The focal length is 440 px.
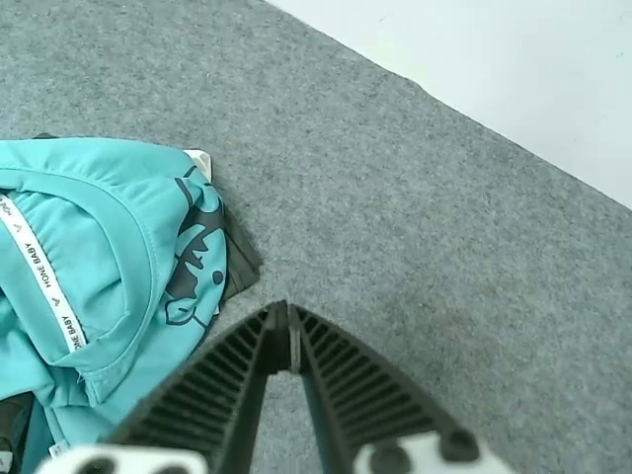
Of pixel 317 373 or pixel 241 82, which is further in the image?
pixel 241 82

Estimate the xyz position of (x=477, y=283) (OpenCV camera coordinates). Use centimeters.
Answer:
(14.6, 4.1, 40.0)

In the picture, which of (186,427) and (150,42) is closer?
(186,427)

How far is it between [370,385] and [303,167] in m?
0.337

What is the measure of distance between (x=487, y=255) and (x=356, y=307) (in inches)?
5.50

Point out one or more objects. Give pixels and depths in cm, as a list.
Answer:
- darker garment (241, 263): 34.6 cm
- rumpled teal shirt (100, 226): 27.3 cm

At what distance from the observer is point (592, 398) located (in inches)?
14.82

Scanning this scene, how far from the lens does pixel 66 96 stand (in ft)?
1.297

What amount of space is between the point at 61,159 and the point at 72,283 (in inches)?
3.55

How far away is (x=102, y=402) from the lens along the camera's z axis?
0.284 meters

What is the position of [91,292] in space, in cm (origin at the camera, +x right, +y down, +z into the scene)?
(-13.3, 3.3, 26.6)

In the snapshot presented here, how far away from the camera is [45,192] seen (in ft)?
0.902

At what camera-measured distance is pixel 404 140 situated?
449 mm

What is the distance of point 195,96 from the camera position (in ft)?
1.385

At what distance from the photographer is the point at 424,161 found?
444 millimetres

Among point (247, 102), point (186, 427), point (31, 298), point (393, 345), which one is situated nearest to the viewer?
point (186, 427)

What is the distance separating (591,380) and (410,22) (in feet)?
1.194

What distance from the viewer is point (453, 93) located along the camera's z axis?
1.532 feet
